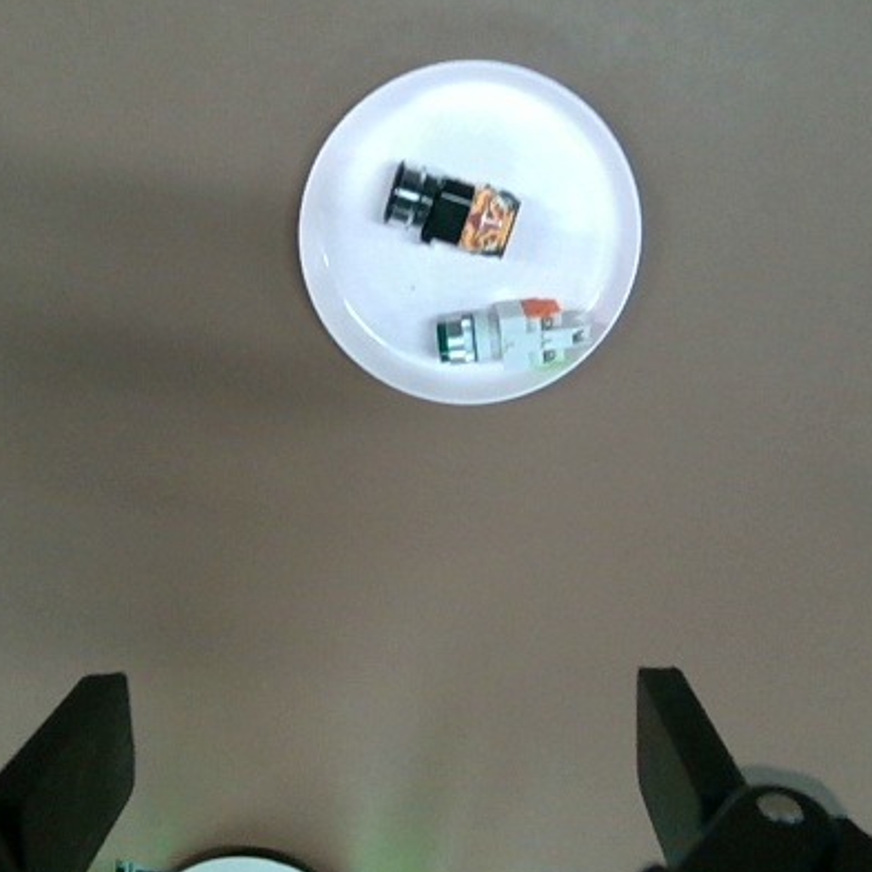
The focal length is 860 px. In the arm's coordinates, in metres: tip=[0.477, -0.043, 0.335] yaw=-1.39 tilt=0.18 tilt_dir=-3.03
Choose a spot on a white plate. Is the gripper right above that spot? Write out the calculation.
White plate: at (475, 120)
Going straight down, the gripper lands at: (420, 306)
Offset right in the image: about 0.031 m
Offset up in the image: about 0.101 m
Image right, in the arm's axes = (cos(yaw), sin(yaw)) = (cos(-1.39), sin(-1.39)) = (0.180, -0.984)
Image up, in the arm's axes = (-sin(yaw), cos(yaw)) = (0.984, 0.180)
Move = offset right * image right + offset up * image up = 0.031 * (0.180, -0.984) + 0.101 * (0.984, 0.180) = (0.105, -0.012) m
New position = tip + move = (0.477, -0.043) + (0.105, -0.012) = (0.582, -0.055) m
Distance to move = sqrt(0.105^2 + (-0.012)^2) = 0.106 m
Lined up (within 0.02 m)? 0.106 >= 0.02, so no
